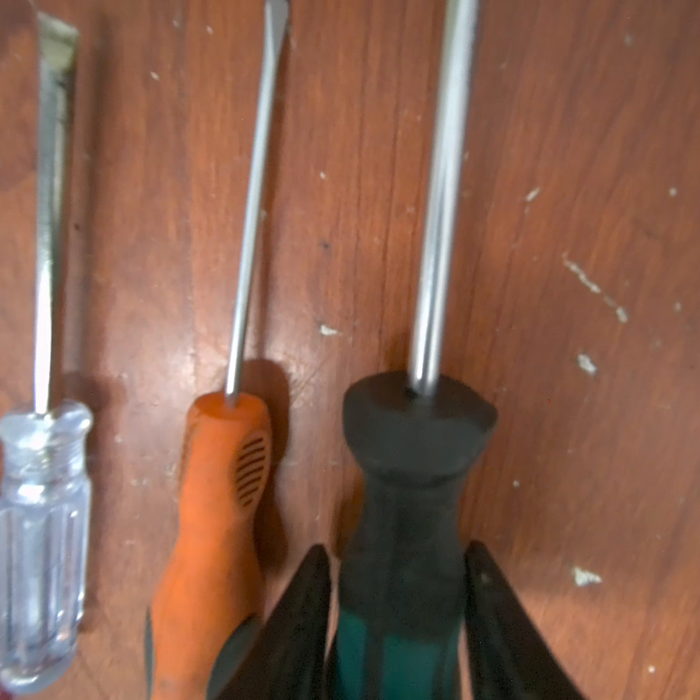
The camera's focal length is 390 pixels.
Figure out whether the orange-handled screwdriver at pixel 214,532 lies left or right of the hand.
left
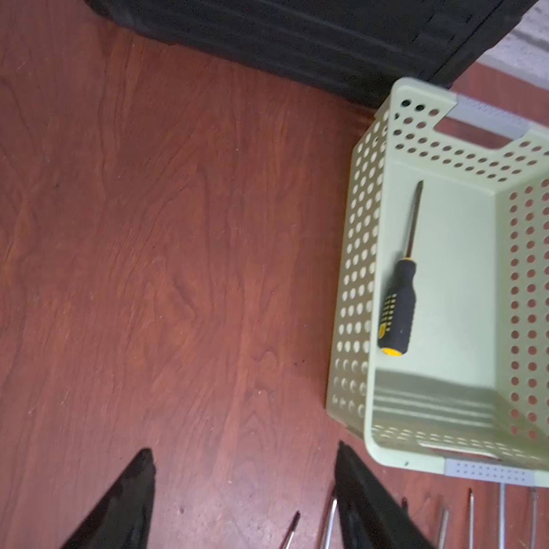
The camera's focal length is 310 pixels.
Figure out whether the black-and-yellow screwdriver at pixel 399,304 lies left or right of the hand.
right
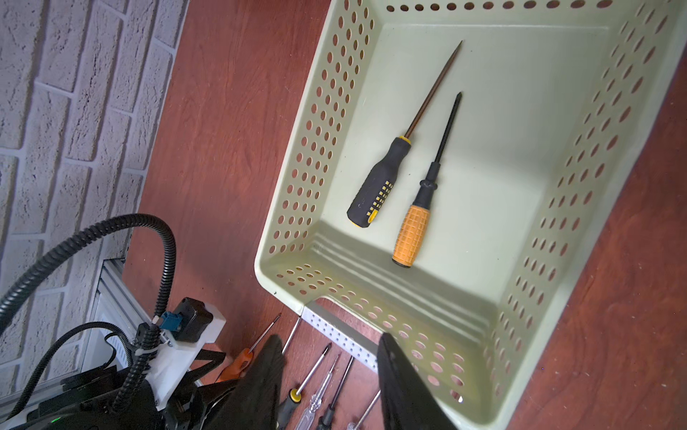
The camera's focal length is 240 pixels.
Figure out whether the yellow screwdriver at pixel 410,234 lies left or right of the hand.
right
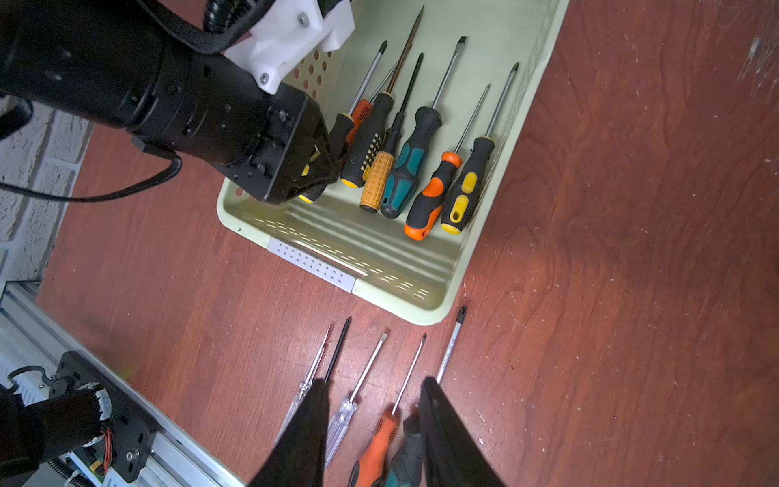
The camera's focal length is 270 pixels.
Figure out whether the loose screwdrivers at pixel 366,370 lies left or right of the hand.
left
